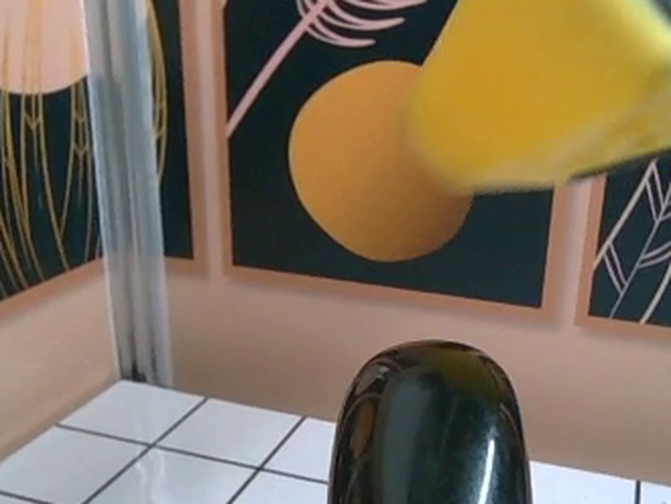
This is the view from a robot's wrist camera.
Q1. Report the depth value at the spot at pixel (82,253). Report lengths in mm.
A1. ~792 mm

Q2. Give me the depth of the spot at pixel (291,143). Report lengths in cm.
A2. ~75.9 cm

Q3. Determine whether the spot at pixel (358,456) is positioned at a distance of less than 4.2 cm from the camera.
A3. No

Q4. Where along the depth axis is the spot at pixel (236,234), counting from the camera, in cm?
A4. ~80.7 cm

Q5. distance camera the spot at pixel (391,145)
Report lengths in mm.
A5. ~723 mm

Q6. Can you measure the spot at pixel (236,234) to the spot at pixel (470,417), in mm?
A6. ~740 mm

